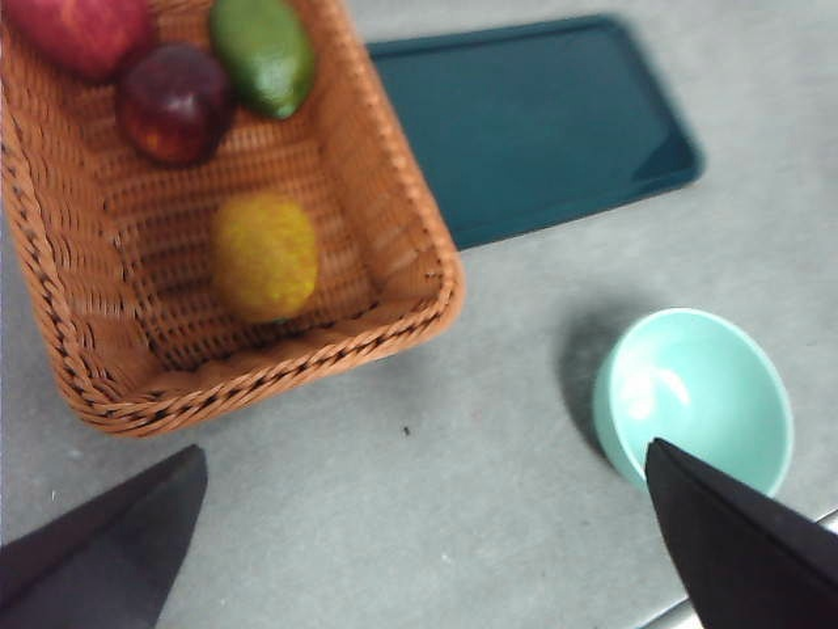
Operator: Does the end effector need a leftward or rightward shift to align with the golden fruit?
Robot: left
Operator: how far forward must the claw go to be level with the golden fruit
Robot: 18.7 centimetres
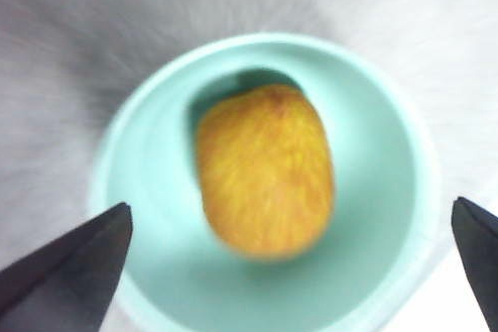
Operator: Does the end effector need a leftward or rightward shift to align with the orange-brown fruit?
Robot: left
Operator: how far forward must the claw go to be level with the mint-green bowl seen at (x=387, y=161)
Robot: 5.8 centimetres
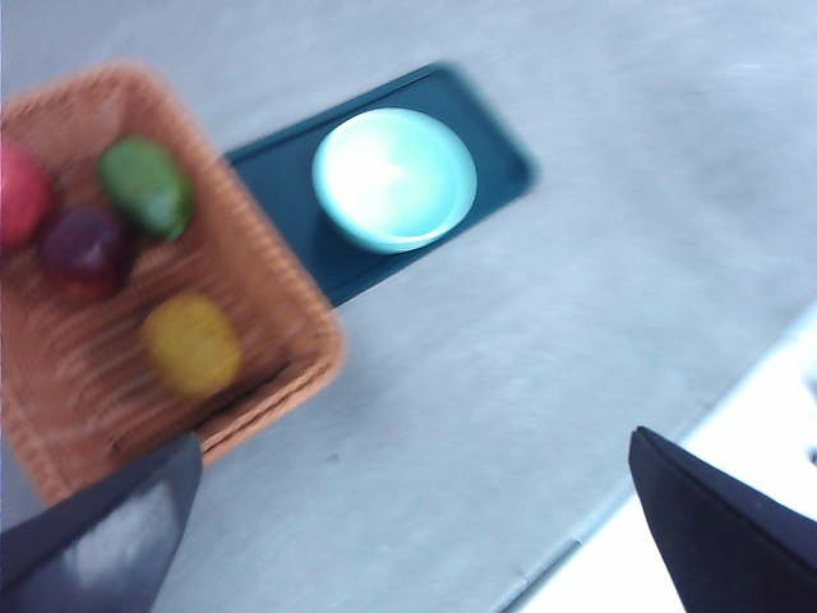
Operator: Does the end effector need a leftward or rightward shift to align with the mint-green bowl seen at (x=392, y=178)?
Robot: left
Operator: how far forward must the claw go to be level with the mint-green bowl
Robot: 41.0 centimetres
